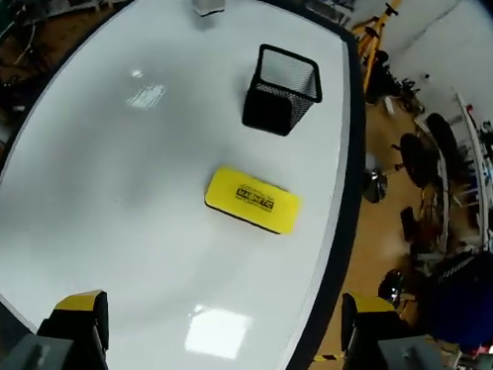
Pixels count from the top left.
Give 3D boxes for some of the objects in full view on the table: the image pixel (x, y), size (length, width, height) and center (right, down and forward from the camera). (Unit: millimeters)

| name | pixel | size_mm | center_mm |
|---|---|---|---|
| black mesh pen holder | [284, 84] | [85, 80, 98] | [43, -124, 263] |

